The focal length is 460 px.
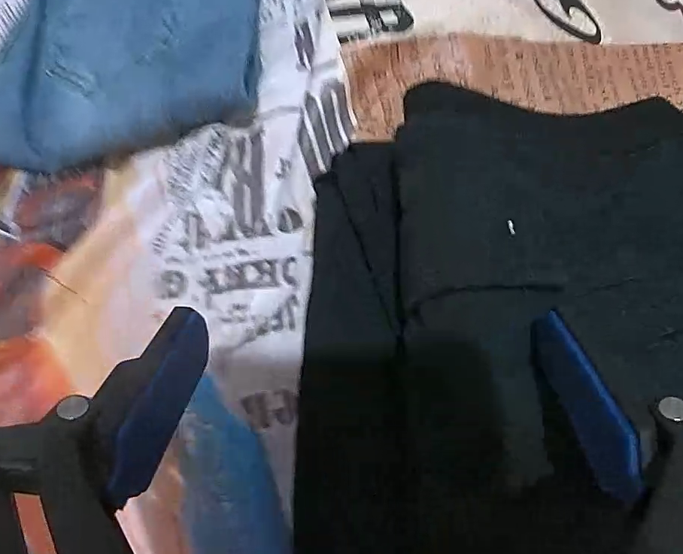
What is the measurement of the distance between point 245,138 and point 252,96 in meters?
0.022

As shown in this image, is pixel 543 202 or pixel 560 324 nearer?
pixel 560 324

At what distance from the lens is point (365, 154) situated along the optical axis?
169 millimetres

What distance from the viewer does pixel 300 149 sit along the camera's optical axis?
0.210 m

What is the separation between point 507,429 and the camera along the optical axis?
0.339 feet

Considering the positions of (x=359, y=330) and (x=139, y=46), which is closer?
(x=359, y=330)

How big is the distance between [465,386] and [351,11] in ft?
0.630

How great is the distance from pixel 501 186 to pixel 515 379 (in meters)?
0.065

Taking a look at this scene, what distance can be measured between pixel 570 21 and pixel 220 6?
21.8cm

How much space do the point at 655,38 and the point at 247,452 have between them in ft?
1.157

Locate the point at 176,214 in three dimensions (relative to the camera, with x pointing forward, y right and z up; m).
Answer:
(0.212, -0.079, 0.028)

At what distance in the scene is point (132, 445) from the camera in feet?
0.239

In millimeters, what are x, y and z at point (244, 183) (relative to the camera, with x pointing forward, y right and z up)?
(214, -47, 43)

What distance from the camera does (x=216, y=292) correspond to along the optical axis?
7.43 inches

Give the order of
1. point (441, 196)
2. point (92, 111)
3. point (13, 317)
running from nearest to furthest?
point (441, 196)
point (13, 317)
point (92, 111)

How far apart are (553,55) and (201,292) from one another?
233mm

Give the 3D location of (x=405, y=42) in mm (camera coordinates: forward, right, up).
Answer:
(208, 31, 116)

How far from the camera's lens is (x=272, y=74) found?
0.232 metres

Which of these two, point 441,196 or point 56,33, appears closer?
point 441,196

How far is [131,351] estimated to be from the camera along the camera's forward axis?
19.2 centimetres

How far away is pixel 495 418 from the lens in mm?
106

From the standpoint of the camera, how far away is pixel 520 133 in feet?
0.534

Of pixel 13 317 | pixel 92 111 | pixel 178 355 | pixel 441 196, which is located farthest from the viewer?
pixel 92 111
